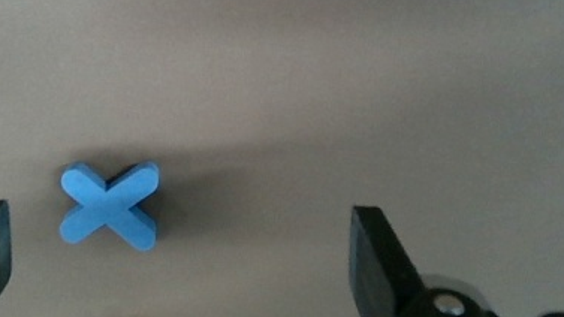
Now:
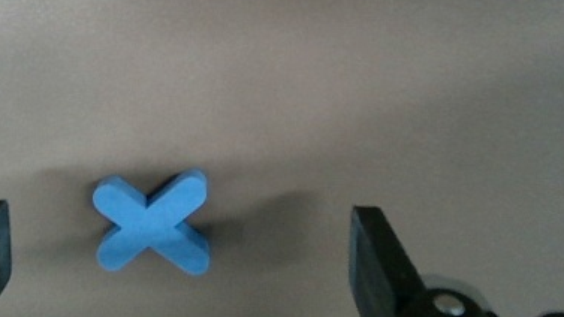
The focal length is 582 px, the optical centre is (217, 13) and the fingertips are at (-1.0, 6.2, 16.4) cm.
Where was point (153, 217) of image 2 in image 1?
[110, 200]
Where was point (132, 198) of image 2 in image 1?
[94, 182]
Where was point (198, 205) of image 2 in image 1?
[150, 192]
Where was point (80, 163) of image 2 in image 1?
[52, 147]
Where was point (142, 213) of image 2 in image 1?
[102, 195]
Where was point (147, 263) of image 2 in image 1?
[102, 238]
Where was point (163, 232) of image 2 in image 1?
[119, 213]
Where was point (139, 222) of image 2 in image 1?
[99, 203]
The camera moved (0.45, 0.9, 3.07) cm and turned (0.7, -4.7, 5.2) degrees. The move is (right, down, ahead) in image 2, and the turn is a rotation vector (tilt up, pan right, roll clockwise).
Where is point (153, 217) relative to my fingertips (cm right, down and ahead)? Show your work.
Same point in image 1: (110, 200)
Lens distortion: small
Corrected for the turn = (110, 200) rotated by (-0.7, 4.7, -5.2) degrees = (176, 213)
Parallax in x = 176 - 153 = 23 px
Pixels from centre = 176 - 217 = -41 px
Depth = (focal length * move right - pixels from centre * move ahead) / parallax = (582 * 0.45 - (-41) * 3.07) / 23 = (261.9 - (-125.87)) / 23 = 387.77 / 23 = 16.9 cm
Right of the camera = (x - centre x) * depth / focal length = (153 - 217) * 16.9 / 582 = -1.9 cm
Down from the camera = (y - centre y) * depth / focal length = (217 - 13) * 16.9 / 582 = 5.9 cm
From the fingertips = (right, down, depth) - fingertips = (-1.9, 5.9, 16.9) - (-1.0, 6.2, 16.4) = (-0.9, -0.3, 0.5) cm
Between the fingers? yes
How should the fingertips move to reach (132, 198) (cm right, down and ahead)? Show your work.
Same point in image 1: (94, 182)
Lens distortion: small
Corrected for the turn = (94, 182) rotated by (-0.7, 4.7, -5.2) degrees = (159, 196)
Parallax in x = 159 - 132 = 27 px
Pixels from centre = 159 - 217 = -58 px
Depth = (focal length * move right - pixels from centre * move ahead) / parallax = (582 * 0.45 - (-58) * 3.07) / 27 = (261.9 - (-178.06)) / 27 = 439.96 / 27 = 16.3 cm
Right of the camera = (x - centre x) * depth / focal length = (132 - 217) * 16.3 / 582 = -2.4 cm
Down from the camera = (y - centre y) * depth / focal length = (198 - 13) * 16.3 / 582 = 5.2 cm
From the fingertips = (right, down, depth) - fingertips = (-2.4, 5.2, 16.3) - (-1.0, 6.2, 16.4) = (-1.4, -1.0, -0.1) cm
Between the fingers? maybe
